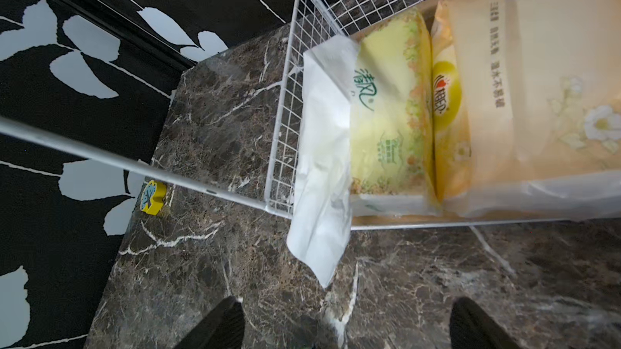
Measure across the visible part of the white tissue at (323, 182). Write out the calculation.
True span ≈ 14.6 cm
Endpoints: (315, 274), (336, 36)
Apparent span = √((336 − 315)² + (274 − 36)²) = 239 px
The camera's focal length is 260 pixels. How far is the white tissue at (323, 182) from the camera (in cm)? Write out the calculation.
Depth = focal length × true span / apparent span = 260 × 14.6 / 239 = 15.9 cm
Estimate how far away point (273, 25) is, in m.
0.441
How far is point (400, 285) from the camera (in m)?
0.187
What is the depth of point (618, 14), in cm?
10.5
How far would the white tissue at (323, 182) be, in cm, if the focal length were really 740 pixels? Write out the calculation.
Depth = focal length × true span / apparent span = 740 × 14.6 / 239 = 45.2 cm
